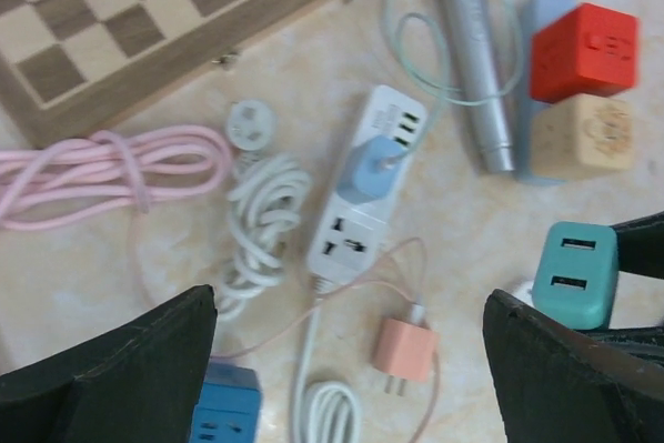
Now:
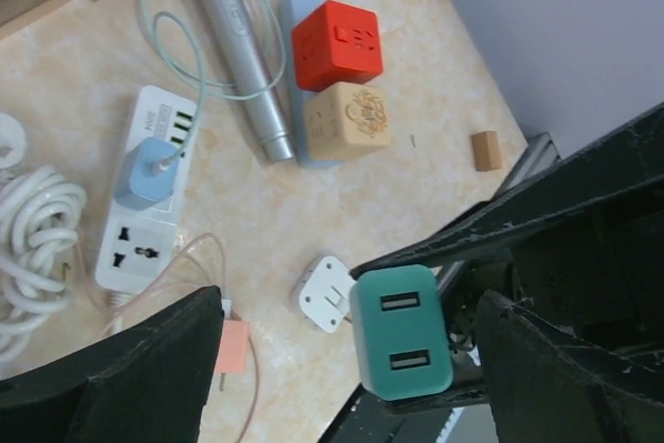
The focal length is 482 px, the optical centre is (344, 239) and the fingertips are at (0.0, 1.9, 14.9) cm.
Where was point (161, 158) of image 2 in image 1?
[387, 156]
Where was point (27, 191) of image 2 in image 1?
[265, 173]
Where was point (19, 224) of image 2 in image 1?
[255, 202]
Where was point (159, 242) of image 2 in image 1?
[367, 237]
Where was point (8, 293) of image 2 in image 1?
[236, 261]
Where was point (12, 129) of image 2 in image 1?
[265, 117]
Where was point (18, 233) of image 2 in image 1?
[252, 210]
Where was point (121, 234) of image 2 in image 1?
[335, 225]
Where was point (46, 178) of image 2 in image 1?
[282, 163]
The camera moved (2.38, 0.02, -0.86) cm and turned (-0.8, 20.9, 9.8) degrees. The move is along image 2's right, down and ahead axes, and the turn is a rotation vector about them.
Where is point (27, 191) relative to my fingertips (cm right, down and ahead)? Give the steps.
In image 1: (265, 173)
Lens distortion: small, but the shift is too small to rely on once the turn is undone
Depth by eye ≈ 29.5 cm
Right of the camera ≈ -19.7 cm
Down from the camera ≈ -3.0 cm
Offset = (right, down, depth) - fingertips = (-19.7, -3.0, 29.5) - (0.0, 1.9, 14.9) = (-19.7, -4.9, 14.6) cm
Between the fingers? no
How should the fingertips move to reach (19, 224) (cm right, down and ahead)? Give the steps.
In image 1: (255, 202)
Lens distortion: small, but the shift is too small to rely on once the turn is undone
Depth by eye ≈ 29.7 cm
Right of the camera ≈ -20.3 cm
Down from the camera ≈ -0.9 cm
Offset = (right, down, depth) - fingertips = (-20.3, -0.9, 29.7) - (0.0, 1.9, 14.9) = (-20.3, -2.8, 14.8) cm
Between the fingers? no
